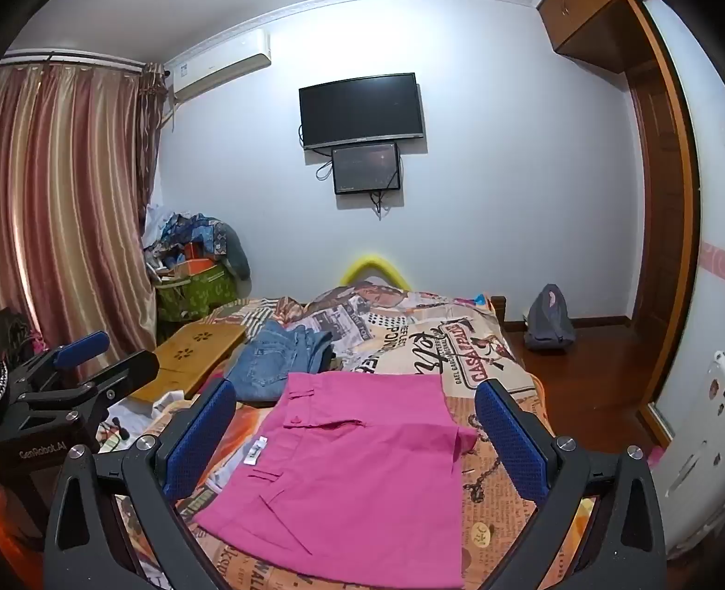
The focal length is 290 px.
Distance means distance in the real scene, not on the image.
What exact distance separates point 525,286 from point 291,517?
1.893 m

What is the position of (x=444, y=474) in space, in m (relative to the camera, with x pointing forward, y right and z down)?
(0.320, 0.112, 0.240)

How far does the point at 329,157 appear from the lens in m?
1.628

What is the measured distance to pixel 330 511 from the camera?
0.254 meters

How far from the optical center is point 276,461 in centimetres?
34.1

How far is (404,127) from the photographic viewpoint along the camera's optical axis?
56.68 inches

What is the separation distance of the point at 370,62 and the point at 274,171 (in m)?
0.964

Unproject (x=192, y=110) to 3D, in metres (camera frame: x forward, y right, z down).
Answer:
(1.609, -1.308, -1.459)

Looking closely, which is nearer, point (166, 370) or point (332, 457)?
point (332, 457)

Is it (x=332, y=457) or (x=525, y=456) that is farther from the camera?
(x=332, y=457)

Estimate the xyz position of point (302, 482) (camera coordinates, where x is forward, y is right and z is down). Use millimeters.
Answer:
(298, -74, 234)

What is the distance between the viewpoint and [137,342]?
1.409 metres

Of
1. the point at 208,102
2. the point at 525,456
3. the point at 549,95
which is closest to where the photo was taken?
the point at 525,456

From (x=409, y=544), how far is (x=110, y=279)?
197.5 cm

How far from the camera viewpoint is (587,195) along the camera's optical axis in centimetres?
140.5

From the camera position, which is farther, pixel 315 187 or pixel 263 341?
pixel 315 187

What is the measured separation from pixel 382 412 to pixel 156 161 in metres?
2.521

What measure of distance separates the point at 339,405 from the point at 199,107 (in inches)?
91.71

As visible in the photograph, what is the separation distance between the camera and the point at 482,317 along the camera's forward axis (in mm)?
818

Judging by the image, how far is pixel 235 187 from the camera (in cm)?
176.6

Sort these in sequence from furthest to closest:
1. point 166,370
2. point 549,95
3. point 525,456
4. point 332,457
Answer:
point 549,95 → point 166,370 → point 332,457 → point 525,456

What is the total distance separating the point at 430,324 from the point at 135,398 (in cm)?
94.9

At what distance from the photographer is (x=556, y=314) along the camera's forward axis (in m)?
1.443
